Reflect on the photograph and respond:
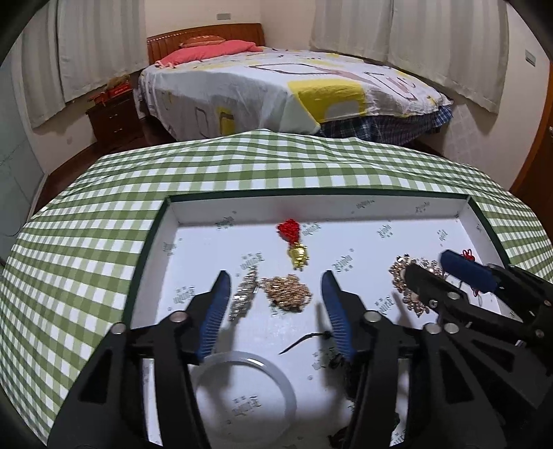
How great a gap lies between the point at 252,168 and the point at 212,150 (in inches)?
3.30

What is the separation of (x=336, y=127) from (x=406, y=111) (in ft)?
1.356

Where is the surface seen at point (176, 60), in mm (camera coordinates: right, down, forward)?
(-816, -1317, 1205)

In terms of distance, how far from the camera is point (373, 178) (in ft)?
0.716

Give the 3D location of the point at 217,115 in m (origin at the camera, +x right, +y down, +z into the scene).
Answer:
(-0.162, -0.295, 0.514)

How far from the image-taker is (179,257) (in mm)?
164

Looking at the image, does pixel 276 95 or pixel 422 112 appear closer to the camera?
pixel 276 95

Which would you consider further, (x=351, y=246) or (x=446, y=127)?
(x=446, y=127)

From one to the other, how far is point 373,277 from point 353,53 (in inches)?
71.92

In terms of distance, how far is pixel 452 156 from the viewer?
111.4 cm

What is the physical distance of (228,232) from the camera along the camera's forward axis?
0.182m

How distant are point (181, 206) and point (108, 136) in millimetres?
1933

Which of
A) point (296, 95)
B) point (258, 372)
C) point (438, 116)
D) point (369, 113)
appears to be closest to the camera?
point (258, 372)

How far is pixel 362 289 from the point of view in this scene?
0.146 m

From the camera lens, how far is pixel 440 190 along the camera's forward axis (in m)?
0.218

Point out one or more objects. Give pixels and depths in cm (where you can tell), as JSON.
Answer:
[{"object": "bed", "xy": [276, 90], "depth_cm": 32.8}, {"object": "green checked tablecloth", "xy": [86, 241]}, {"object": "red-knotted gold charm", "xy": [293, 241], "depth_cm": 17.3}, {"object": "white-lined tray", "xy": [242, 207], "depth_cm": 17.9}]

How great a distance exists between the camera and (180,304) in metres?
0.137

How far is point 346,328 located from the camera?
0.243 ft
